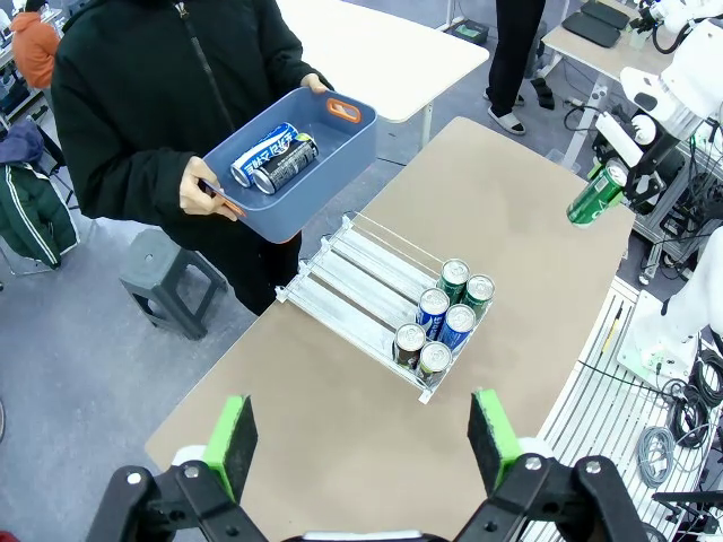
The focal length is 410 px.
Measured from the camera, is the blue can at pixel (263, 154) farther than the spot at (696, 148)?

no

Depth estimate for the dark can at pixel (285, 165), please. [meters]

about 0.687 meters

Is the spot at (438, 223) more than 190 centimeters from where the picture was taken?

no

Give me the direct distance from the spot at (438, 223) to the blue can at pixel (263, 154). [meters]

about 0.442 meters

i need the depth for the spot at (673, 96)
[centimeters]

about 37.1 centimeters

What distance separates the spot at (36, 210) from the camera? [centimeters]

about 159.7 centimeters

